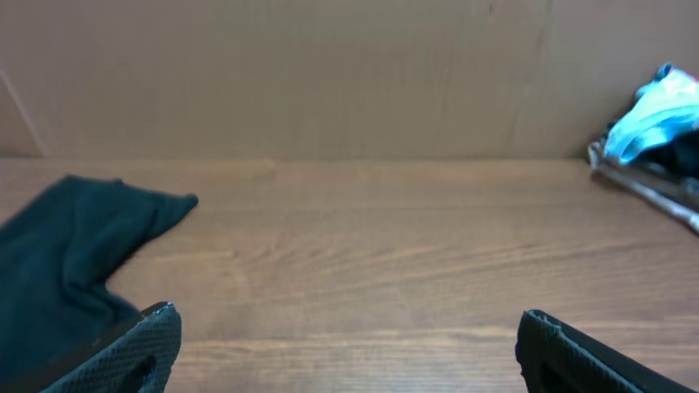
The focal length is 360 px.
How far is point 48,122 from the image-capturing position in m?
0.555

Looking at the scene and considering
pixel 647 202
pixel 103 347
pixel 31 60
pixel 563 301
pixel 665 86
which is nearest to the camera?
pixel 103 347

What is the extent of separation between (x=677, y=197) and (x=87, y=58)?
88.0 cm

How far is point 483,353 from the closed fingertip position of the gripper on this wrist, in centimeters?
26.3

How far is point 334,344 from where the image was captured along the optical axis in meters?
0.308

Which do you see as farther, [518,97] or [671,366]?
[518,97]

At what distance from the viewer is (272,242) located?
1.397 ft

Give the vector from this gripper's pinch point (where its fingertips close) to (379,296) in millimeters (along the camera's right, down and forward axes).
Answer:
(30, 66, 263)

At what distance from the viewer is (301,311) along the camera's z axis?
337 millimetres

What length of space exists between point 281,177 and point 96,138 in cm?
31.2

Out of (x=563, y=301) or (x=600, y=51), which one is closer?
(x=563, y=301)

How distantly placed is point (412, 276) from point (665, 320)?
0.250 meters

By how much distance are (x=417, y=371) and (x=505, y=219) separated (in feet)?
0.924

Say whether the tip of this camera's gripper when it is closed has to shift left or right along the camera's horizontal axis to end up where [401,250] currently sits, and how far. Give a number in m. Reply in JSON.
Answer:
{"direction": "right", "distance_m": 0.061}

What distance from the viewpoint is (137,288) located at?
352 mm

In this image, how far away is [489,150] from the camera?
665mm

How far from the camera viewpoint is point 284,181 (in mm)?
558

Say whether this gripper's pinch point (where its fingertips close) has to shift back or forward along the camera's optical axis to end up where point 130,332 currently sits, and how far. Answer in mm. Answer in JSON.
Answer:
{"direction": "back", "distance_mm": 21}

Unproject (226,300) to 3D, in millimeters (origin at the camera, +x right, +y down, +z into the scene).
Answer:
(-121, 101, 345)

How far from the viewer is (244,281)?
0.368 m

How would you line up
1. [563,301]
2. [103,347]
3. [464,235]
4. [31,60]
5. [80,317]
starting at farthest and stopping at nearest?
[31,60]
[464,235]
[563,301]
[80,317]
[103,347]

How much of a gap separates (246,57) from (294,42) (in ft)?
0.248

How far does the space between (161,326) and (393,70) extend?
0.542 metres

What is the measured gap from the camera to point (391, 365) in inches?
11.57

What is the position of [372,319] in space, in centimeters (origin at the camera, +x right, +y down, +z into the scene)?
(2.1, 11.5, 33.3)

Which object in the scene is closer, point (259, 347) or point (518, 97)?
point (259, 347)

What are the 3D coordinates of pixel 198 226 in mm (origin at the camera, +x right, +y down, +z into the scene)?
(-193, 37, 447)
